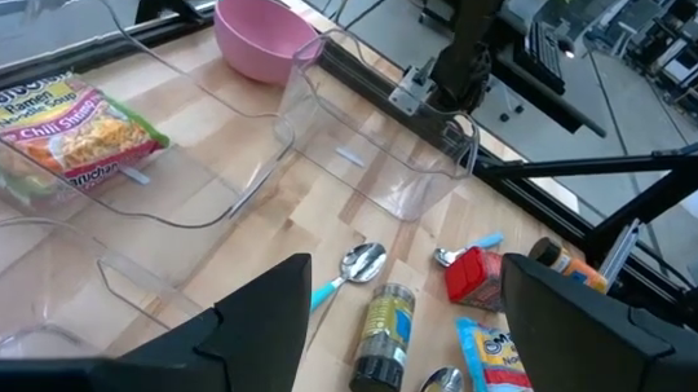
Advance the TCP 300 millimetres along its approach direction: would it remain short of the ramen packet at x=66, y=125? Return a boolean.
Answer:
false
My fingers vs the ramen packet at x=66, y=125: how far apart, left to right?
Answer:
268 millimetres to the left
